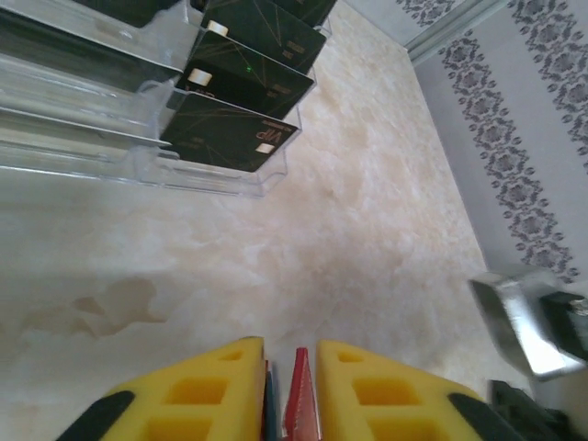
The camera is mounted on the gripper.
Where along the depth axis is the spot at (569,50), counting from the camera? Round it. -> ~23 inches
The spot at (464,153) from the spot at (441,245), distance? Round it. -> ~11 inches
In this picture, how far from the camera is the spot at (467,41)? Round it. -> ~28 inches
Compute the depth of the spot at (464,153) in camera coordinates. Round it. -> ~27 inches
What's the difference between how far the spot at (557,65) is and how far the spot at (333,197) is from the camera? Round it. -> ~10 inches
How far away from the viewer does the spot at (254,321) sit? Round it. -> ~9 inches
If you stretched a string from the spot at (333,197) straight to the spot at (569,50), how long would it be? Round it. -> ~22 inches
